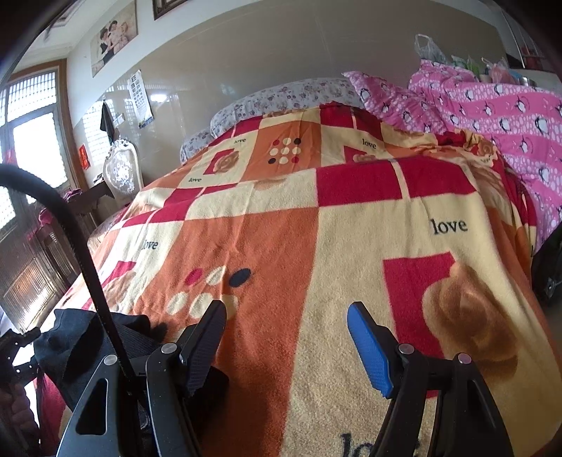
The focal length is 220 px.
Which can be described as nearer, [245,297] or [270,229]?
[245,297]

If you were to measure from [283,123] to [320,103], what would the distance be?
0.223 m

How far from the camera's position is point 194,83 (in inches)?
41.80

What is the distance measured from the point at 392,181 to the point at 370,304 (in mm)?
201

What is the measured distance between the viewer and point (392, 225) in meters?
0.252

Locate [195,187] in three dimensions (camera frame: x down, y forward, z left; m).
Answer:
(-0.213, 0.684, 0.300)

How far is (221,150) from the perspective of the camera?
2.694 ft

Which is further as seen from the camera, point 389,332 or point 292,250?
point 292,250

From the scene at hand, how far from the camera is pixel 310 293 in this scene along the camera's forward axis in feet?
0.693

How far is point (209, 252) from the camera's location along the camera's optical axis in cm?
31.4

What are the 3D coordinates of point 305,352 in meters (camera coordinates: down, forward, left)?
(0.081, 0.157, -0.018)

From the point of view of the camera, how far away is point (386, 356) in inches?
2.71

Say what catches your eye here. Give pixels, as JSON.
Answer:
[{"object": "black cable", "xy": [70, 229]}, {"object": "pants", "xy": [73, 347]}]

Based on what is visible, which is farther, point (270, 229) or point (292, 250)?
point (270, 229)

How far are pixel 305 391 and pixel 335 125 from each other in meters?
0.849

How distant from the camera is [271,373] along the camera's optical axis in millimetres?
146

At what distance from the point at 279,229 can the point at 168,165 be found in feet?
5.122

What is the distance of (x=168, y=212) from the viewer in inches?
16.29
